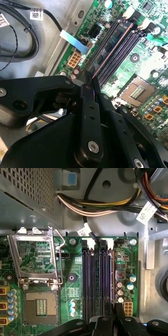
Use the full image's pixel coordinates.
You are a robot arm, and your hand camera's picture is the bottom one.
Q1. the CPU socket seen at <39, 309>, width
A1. 41 millimetres

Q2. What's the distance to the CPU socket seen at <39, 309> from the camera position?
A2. 194 millimetres

